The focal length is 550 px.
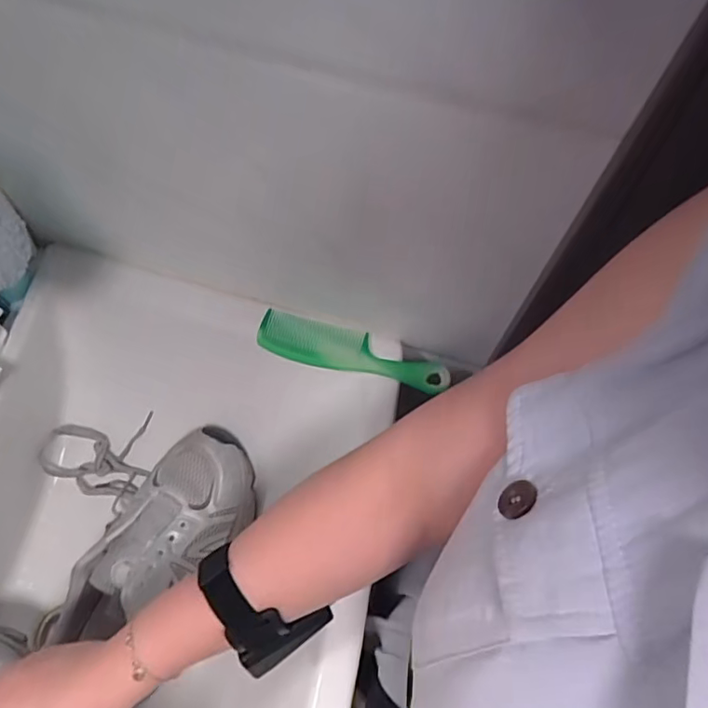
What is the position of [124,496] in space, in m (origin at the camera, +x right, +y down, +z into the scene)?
(-0.248, 0.154, 0.597)

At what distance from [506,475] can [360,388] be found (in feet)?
1.041

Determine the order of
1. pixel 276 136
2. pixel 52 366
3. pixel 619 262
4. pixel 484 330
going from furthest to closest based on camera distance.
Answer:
pixel 52 366 → pixel 484 330 → pixel 276 136 → pixel 619 262

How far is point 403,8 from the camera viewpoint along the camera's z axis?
249 mm

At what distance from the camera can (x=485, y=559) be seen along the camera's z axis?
0.218 m

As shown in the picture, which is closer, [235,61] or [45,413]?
[235,61]

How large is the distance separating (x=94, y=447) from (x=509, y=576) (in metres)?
0.528

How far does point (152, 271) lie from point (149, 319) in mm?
53

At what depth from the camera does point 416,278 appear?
0.500m

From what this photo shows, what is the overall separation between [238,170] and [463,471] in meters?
0.277

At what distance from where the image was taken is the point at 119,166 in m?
0.452

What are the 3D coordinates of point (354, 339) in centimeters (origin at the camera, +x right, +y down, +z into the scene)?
(0.0, -1.4, 55.0)

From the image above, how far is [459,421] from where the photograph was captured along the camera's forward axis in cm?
31.4

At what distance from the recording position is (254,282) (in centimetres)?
54.8

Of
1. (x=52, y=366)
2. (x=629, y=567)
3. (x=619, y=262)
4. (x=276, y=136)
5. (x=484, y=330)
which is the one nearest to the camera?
(x=629, y=567)

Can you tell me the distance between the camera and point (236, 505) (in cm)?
55.2

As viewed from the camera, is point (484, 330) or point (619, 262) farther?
point (484, 330)

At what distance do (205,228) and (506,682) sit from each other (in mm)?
422

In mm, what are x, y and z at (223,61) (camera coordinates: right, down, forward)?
(-76, -171, 323)

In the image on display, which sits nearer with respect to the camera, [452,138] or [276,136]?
[452,138]

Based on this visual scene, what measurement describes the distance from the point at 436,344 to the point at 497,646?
1.232 ft

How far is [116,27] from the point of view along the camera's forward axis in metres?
0.330

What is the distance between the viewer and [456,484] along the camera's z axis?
0.307m
